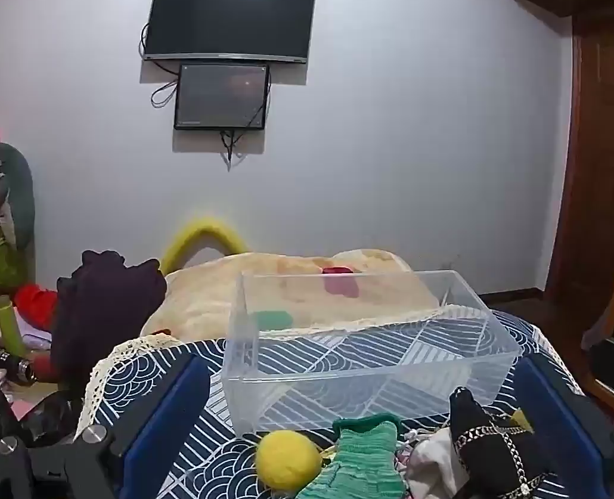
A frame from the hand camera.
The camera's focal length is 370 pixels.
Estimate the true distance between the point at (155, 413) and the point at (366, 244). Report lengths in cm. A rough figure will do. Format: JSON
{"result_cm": 180}
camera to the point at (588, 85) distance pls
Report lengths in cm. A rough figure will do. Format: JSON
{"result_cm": 162}
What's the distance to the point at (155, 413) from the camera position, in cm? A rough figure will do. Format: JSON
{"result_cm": 8}
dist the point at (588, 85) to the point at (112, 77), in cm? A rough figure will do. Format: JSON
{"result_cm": 264}
